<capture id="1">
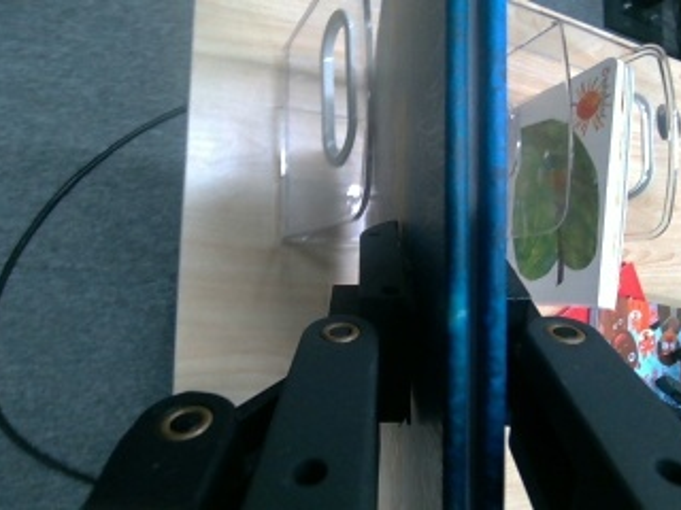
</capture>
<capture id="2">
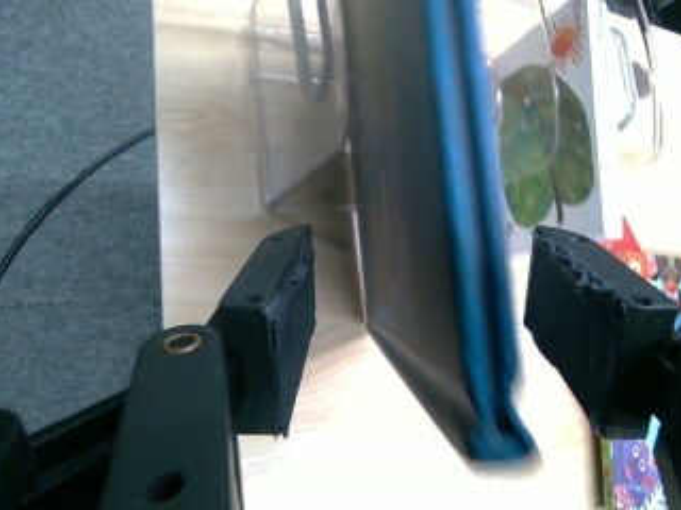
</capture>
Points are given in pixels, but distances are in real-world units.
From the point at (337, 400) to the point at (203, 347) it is 27.7 cm.
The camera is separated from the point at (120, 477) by 5.0 cm.
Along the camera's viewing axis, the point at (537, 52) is 33.6 cm out.
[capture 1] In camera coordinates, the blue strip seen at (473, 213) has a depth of 6.6 cm.
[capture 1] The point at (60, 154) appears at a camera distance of 85.8 cm.
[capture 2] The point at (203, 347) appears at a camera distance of 7.1 cm.
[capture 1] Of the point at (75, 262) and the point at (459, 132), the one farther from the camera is the point at (75, 262).
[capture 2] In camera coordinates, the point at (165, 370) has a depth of 6.6 cm.
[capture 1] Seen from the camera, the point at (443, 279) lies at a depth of 6.7 cm.
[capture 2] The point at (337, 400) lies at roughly 33.2 cm from the camera.
